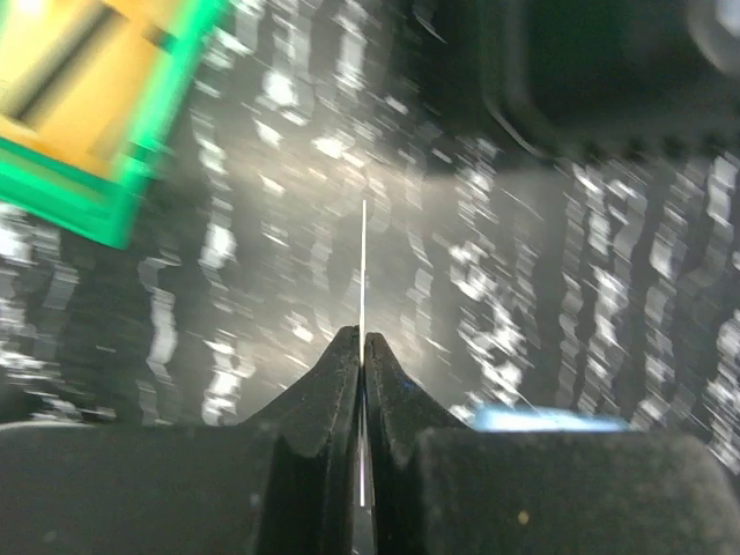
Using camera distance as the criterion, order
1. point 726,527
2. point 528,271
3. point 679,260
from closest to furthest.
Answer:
point 726,527 < point 528,271 < point 679,260

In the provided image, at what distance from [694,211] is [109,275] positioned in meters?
0.49

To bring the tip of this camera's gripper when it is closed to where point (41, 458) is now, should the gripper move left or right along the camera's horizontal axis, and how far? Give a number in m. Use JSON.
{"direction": "left", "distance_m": 0.019}

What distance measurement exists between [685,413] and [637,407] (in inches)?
2.01

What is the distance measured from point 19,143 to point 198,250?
111 mm

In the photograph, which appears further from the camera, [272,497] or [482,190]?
[482,190]

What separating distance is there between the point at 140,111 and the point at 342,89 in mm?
127

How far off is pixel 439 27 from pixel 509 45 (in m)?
0.06

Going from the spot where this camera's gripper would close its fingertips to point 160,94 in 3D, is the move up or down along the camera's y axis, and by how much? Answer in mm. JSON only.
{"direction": "up", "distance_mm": 122}

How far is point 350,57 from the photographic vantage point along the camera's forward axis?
13.08 inches

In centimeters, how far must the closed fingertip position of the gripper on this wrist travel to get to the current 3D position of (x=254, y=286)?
20.4

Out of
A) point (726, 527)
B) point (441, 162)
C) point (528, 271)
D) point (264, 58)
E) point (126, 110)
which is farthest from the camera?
point (528, 271)

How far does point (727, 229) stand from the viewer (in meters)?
0.47

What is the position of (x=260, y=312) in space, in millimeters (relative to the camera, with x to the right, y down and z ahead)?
(-75, 24, 344)

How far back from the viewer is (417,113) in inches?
14.12

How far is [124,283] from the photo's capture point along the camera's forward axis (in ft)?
1.01

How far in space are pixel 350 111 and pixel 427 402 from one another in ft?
0.93

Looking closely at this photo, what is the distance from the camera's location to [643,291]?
0.47m

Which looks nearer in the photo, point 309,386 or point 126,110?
point 309,386

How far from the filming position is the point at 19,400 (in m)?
0.30

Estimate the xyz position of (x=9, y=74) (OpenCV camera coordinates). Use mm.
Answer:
(-191, -108, 263)

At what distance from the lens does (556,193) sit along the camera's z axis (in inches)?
16.52

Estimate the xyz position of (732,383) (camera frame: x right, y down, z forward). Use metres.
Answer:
(0.352, 0.103, 0.479)

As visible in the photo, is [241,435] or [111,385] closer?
[241,435]

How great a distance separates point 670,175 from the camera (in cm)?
44.5

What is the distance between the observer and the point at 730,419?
478 millimetres

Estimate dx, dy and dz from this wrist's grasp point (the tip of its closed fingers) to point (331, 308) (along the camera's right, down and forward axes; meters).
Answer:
(-0.025, 0.003, 0.214)
